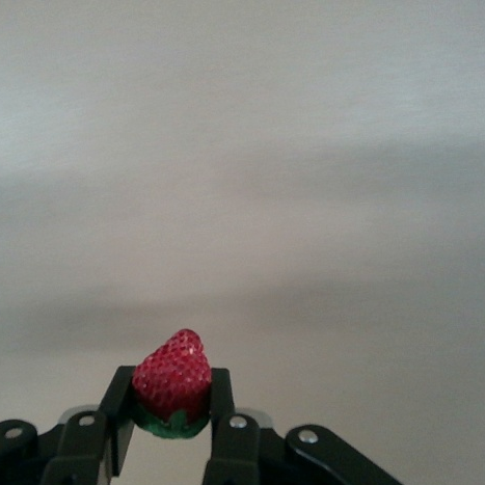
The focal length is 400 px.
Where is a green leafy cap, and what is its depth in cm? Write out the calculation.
Position in the image: (178, 424)
Edge pixels: (133, 418), (202, 429)
Size in the image = sqrt((202 - 133)^2 + (429 - 418)^2) = 70 px
Actual size ≈ 2.5 cm
Depth = focal length * actual size / size in the image = 400 * 2.5 / 70 = 14.3 cm
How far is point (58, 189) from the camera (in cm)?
24.5
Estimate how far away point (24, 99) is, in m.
0.233
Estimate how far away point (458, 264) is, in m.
0.249
